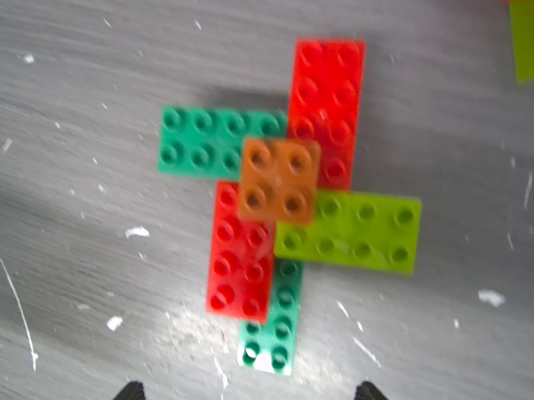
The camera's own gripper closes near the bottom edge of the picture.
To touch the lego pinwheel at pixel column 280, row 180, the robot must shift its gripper 1 cm to the right, 5 cm up and 6 cm forward.
